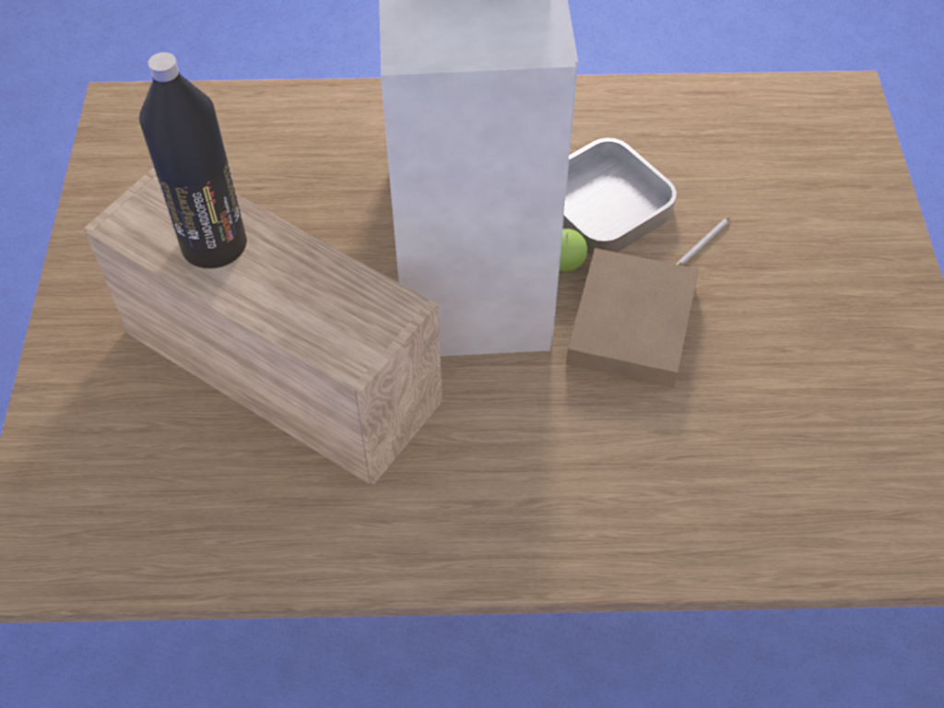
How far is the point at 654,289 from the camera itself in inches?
68.69

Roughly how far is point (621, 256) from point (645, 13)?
1.59 meters

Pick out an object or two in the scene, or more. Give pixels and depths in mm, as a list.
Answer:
- box [632, 318]: 1714 mm
- pencil [702, 241]: 1840 mm

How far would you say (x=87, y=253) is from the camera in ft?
6.04

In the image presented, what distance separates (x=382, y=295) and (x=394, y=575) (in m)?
0.37

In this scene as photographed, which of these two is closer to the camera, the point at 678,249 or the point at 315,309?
the point at 315,309

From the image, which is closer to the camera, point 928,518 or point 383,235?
point 928,518

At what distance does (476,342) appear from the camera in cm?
170.3

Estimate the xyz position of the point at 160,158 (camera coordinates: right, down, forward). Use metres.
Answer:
(-0.365, -0.230, 1.364)

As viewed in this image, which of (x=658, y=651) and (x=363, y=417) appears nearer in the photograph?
(x=363, y=417)

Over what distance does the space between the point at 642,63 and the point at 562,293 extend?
4.741ft

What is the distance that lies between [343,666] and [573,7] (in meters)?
1.91

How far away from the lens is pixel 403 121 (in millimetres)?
1335

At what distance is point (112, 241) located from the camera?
155.1 cm

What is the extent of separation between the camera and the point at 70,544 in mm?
1554

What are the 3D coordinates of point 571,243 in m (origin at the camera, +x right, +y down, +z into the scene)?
(0.151, -0.168, 1.773)

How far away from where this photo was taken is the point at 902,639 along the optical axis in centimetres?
214.2

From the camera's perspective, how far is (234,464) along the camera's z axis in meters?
1.62
